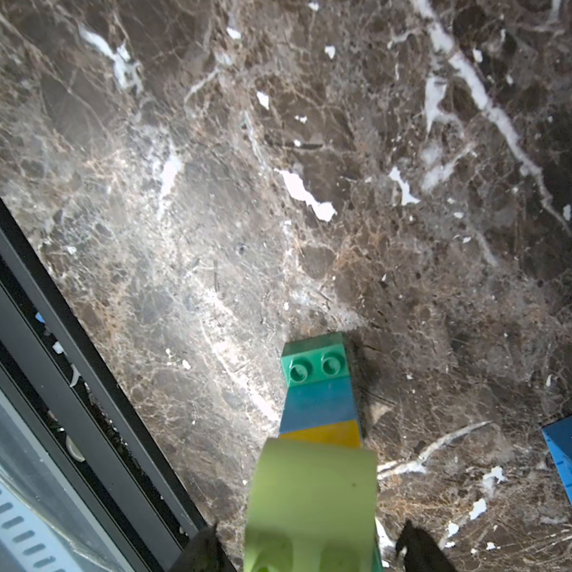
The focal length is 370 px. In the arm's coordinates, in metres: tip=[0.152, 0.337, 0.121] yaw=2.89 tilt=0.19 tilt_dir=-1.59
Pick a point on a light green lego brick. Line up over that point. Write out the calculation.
Light green lego brick: pixel (313, 359)
Spot straight below the gripper: (315, 436)
Error right in the image ≈ -0.002 m
Error up in the image ≈ 0.015 m
Image right, in the arm's axes = (cos(yaw), sin(yaw)) = (cos(2.89), sin(2.89)) = (-0.969, 0.249)
Image up, in the arm's axes = (-sin(yaw), cos(yaw)) = (-0.249, -0.969)
Move = error right · image right + error up · image up = -0.002 · (-0.969, 0.249) + 0.015 · (-0.249, -0.969) = (-0.002, -0.015) m
Goal = tip + move = (0.152, 0.337) + (-0.002, -0.015) = (0.150, 0.322) m
Length of the move = √((-0.002)² + (-0.015)²) = 0.015 m
Lined up already (within 0.02 m)? 0.015 < 0.02, so yes
